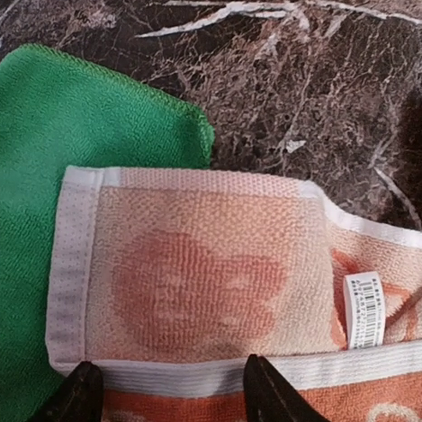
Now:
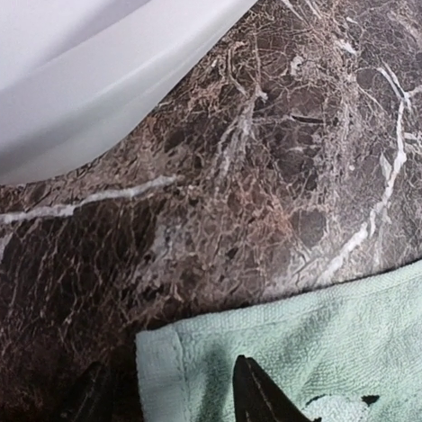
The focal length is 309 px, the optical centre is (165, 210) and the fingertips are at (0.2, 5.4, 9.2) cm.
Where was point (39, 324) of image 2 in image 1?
[367, 77]
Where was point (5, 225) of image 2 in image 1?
[340, 9]
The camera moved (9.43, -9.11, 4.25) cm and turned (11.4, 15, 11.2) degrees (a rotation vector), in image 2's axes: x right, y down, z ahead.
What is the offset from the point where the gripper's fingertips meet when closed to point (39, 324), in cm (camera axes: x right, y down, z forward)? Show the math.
Match in image 1: (367, 77)
Lens distortion: too large to triangulate
Depth ≈ 10.0 cm
Right of the camera ≈ -4.6 cm
Down from the camera ≈ 4.1 cm
From the fingertips = (right, down, depth) - fingertips = (-4.6, 4.1, 10.0) - (0.2, 5.4, 9.2) = (-4.8, -1.3, 0.8) cm
Would the fingertips close on that exact spot? maybe
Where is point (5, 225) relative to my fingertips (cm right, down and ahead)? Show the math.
Match in image 1: (340, 9)
Lens distortion: too large to triangulate
Depth ≈ 10.6 cm
Right of the camera ≈ -6.0 cm
Down from the camera ≈ 0.6 cm
From the fingertips = (right, down, depth) - fingertips = (-6.0, 0.6, 10.6) - (0.2, 5.4, 9.2) = (-6.2, -4.8, 1.4) cm
Would the fingertips close on that exact spot? no
